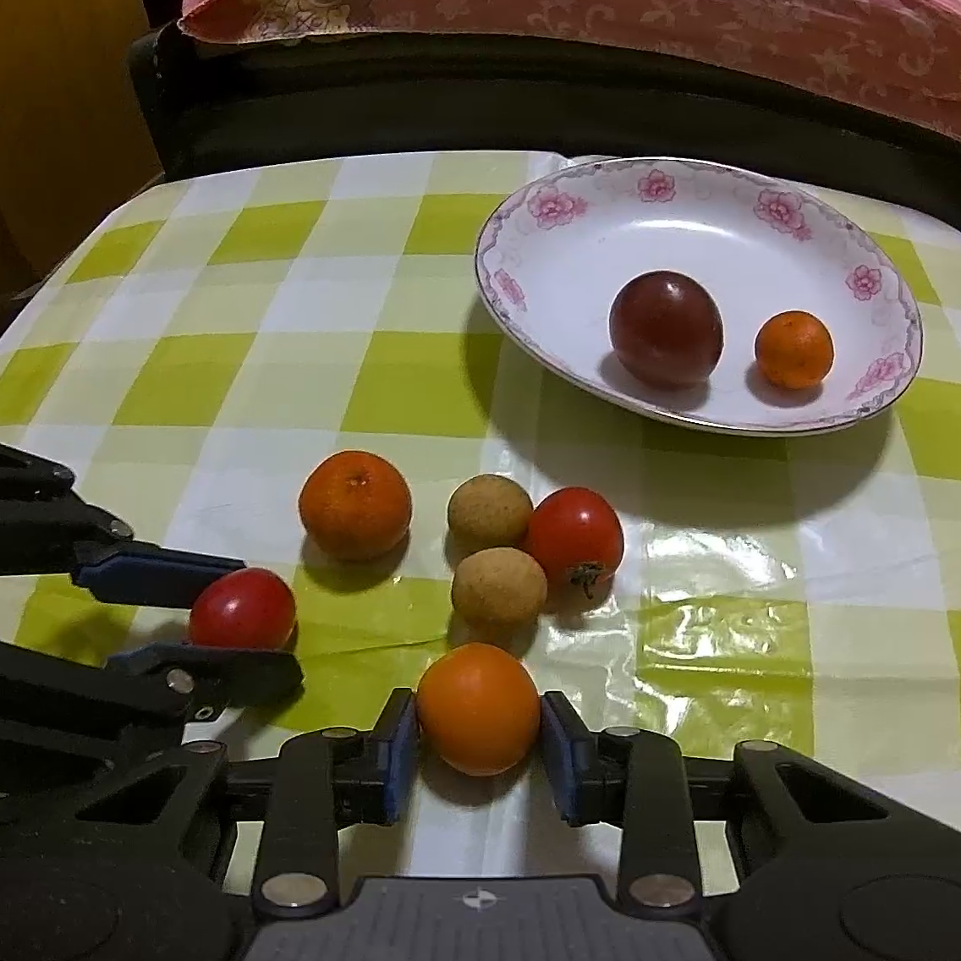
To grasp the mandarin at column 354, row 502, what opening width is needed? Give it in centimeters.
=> 3.5 centimeters
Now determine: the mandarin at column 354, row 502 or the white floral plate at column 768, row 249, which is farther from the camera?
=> the white floral plate
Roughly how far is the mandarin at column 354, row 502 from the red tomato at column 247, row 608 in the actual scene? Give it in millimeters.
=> 45 millimeters
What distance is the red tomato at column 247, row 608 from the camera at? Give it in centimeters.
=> 16.7 centimeters
